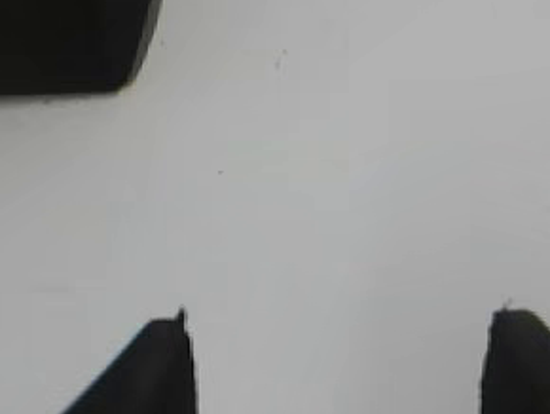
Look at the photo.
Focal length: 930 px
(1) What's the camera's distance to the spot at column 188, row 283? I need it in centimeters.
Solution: 36.9 centimeters.
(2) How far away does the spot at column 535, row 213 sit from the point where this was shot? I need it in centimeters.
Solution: 37.0 centimeters.
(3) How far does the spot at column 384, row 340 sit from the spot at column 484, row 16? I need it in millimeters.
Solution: 169 millimeters.
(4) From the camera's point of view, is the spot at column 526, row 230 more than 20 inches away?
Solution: No.
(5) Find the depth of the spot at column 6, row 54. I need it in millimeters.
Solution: 412 millimeters.
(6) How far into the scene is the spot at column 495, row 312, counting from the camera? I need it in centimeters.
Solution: 34.8 centimeters.
